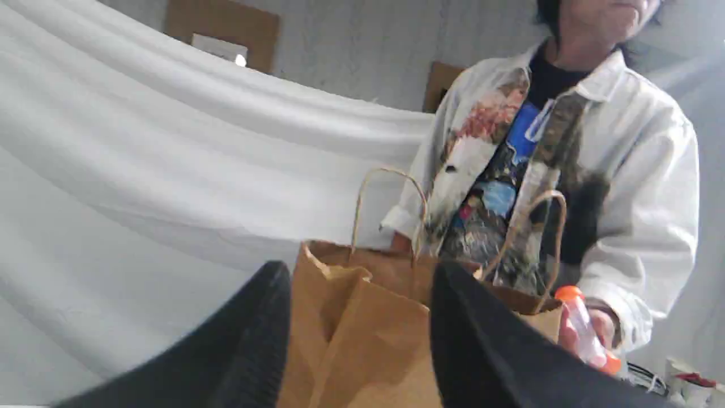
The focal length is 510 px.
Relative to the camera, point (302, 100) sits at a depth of 112.8 cm.
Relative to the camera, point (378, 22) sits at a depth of 368.4 cm.
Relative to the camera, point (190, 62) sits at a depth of 103.8 cm.
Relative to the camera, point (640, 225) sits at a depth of 70.8 cm.
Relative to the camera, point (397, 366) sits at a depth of 34.9 cm.
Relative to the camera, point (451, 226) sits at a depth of 86.9 cm.
